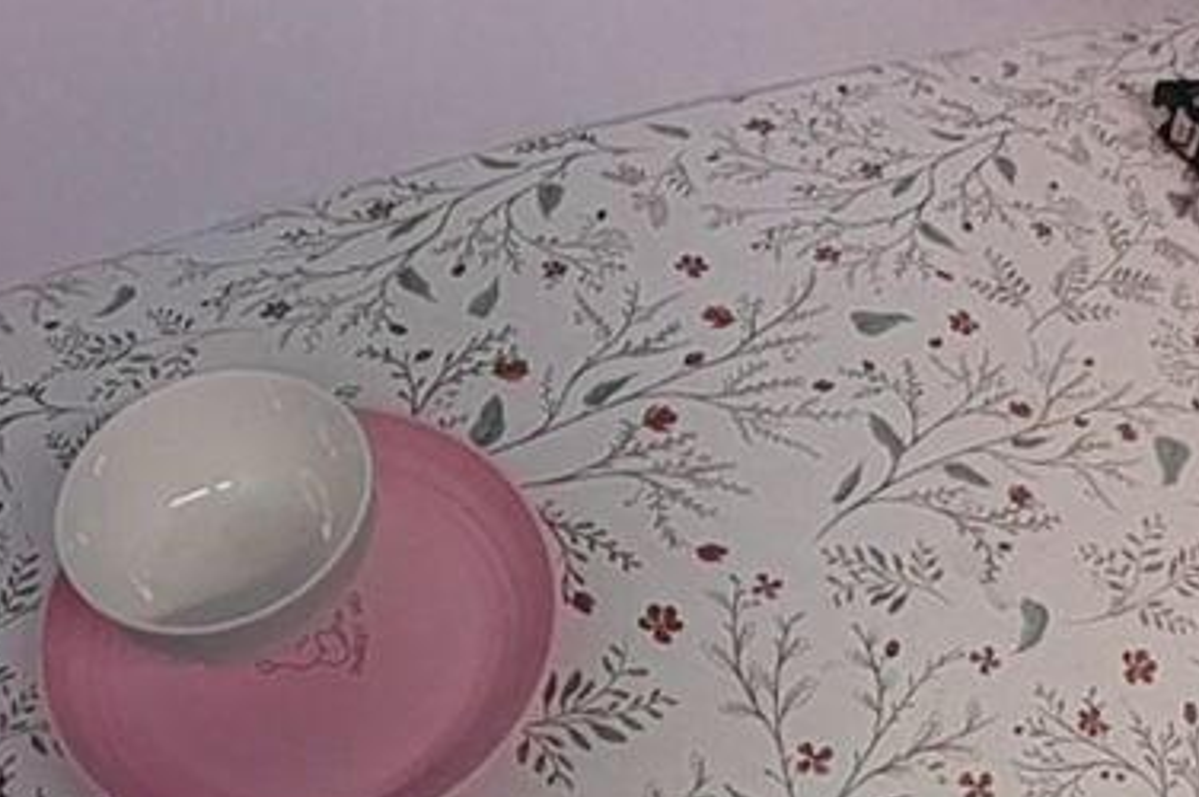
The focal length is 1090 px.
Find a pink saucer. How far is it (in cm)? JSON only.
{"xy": [307, 747], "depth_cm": 37.5}
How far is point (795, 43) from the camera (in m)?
0.640
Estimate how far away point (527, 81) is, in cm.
60.1
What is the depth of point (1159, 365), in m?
0.469
